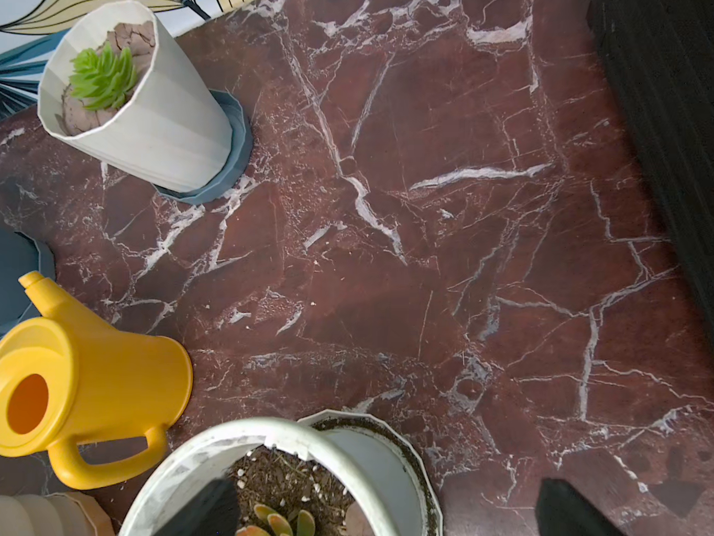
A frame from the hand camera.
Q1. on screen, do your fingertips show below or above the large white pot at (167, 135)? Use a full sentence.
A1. The fingertips appear below the large white pot at (167, 135) in the picture.

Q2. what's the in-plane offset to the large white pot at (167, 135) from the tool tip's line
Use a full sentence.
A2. The horizontal and vertical correction to target the large white pot at (167, 135) is 205 millimeters to the left and 65 millimeters up.

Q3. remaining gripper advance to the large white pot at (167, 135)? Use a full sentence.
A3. In the gripper's forward direction, the gap from the tips to the large white pot at (167, 135) measures 292 millimeters.

